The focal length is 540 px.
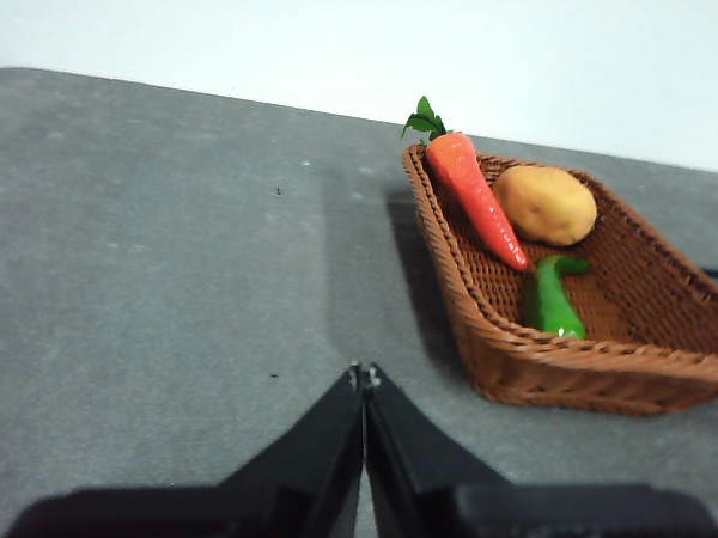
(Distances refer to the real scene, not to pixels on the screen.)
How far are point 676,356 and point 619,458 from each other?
66mm

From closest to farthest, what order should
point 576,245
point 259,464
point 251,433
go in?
point 259,464, point 251,433, point 576,245

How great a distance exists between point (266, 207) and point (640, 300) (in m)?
0.305

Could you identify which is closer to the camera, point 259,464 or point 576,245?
point 259,464

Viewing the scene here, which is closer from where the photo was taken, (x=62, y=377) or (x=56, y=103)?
(x=62, y=377)

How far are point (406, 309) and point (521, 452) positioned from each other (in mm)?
127

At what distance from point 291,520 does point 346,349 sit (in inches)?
10.69

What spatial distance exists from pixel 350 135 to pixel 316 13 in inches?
6.02

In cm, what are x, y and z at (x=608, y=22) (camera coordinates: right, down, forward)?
(33.1, -32.9, 72.4)

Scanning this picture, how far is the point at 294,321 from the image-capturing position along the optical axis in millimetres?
344

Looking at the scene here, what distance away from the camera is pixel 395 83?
737mm

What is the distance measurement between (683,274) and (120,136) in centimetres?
50.3

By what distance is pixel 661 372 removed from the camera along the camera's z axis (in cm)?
27.1

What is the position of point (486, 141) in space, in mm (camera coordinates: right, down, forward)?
(182, -182, 777)

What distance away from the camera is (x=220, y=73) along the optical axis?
0.699 m

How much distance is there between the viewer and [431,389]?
1.036ft

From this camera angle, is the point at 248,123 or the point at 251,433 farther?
the point at 248,123

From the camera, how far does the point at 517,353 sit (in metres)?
0.261

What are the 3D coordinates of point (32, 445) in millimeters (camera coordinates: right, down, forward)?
(-141, 77, 237)

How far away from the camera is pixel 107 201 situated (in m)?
0.424

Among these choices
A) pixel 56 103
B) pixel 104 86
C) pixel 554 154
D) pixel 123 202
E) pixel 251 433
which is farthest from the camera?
pixel 554 154

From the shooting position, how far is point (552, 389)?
30.1 centimetres

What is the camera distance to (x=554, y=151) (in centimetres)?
80.2
